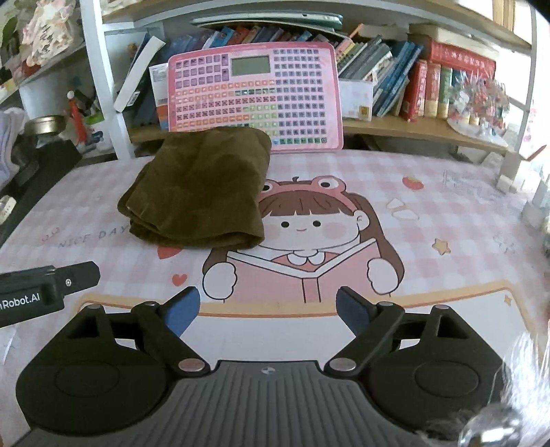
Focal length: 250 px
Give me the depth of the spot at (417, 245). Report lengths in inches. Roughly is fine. ~10 inches
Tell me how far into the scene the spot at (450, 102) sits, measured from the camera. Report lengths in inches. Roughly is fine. ~15 inches
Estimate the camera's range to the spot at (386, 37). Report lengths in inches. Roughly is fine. ~16 inches
